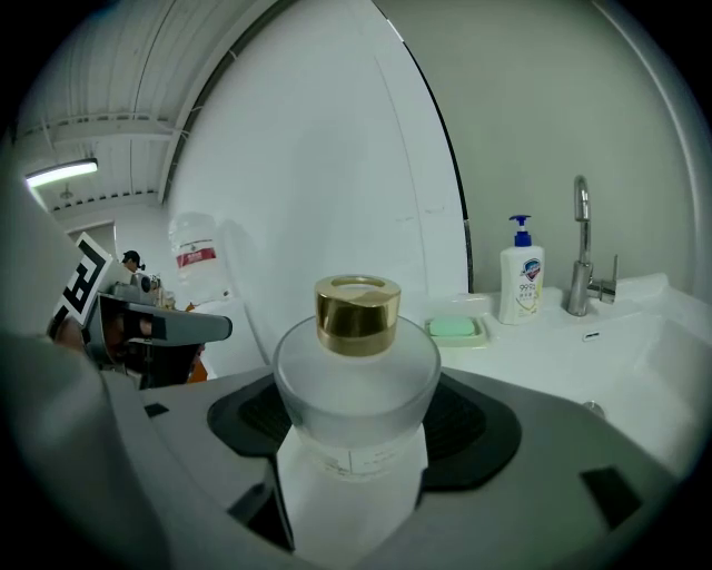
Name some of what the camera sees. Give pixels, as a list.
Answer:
- frosted glass bottle (357,383)

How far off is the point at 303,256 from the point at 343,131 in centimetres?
39.3

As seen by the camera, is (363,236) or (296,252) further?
(296,252)

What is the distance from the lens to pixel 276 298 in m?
0.671

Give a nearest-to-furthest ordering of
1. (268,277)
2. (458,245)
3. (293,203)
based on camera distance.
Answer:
1. (458,245)
2. (293,203)
3. (268,277)

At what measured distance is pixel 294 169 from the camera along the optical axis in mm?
464

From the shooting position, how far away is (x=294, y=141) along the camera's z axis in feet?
1.423

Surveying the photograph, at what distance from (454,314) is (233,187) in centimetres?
101.7

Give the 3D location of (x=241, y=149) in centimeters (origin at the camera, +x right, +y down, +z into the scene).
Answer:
(-52.5, -61.3, 55.3)

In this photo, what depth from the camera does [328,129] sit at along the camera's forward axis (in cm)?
37.7

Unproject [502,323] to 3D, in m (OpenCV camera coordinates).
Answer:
(0.286, 0.077, 0.267)

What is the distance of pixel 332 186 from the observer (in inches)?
16.74

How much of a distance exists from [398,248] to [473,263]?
0.223 metres

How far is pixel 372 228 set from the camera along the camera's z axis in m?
0.410

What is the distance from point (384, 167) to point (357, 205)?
11.4cm

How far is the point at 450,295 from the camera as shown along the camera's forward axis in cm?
36.6

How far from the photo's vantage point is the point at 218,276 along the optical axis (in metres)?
0.769

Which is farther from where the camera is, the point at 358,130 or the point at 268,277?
the point at 268,277
